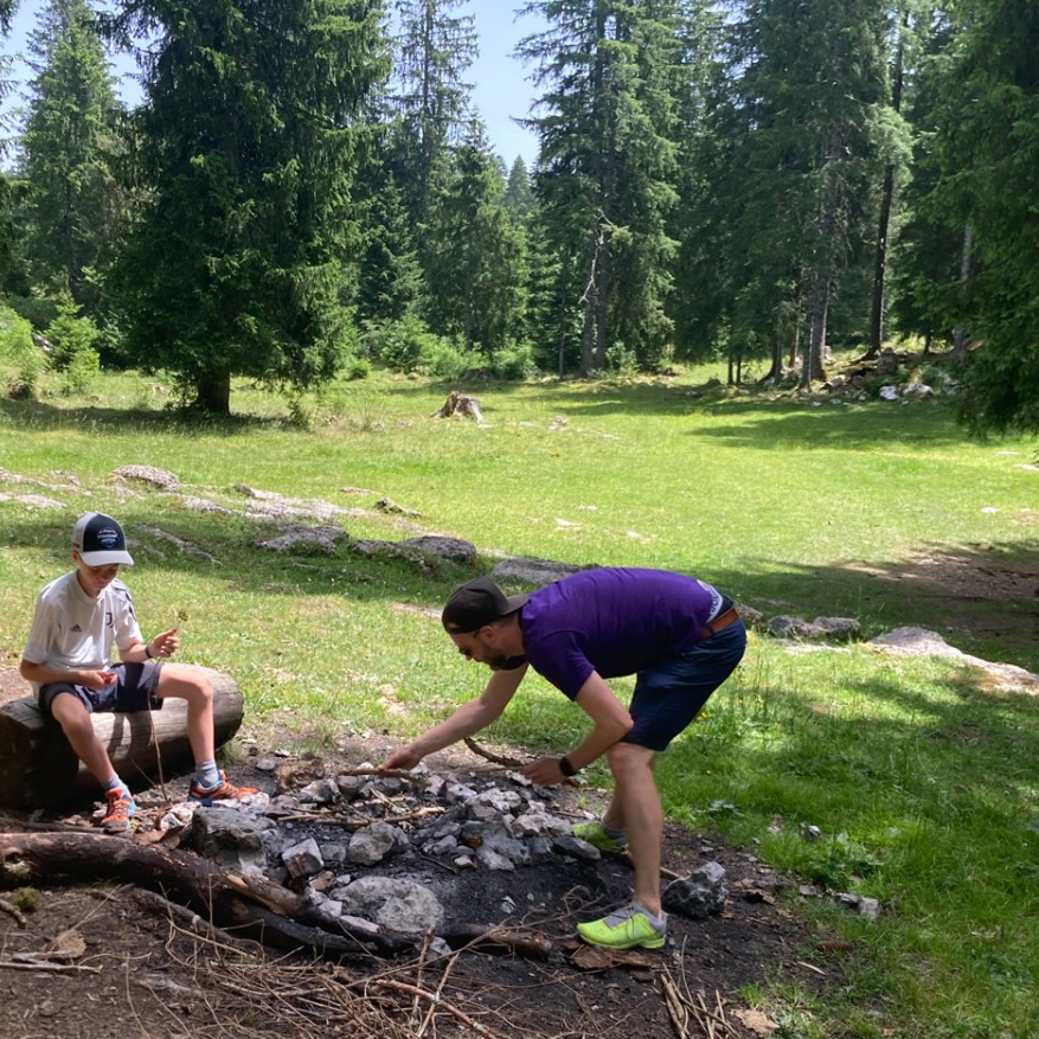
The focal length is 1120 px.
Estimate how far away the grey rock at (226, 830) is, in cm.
491.4
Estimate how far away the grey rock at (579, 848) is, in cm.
534.8
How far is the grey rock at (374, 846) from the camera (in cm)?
509.4
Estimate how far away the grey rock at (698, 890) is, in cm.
511.9
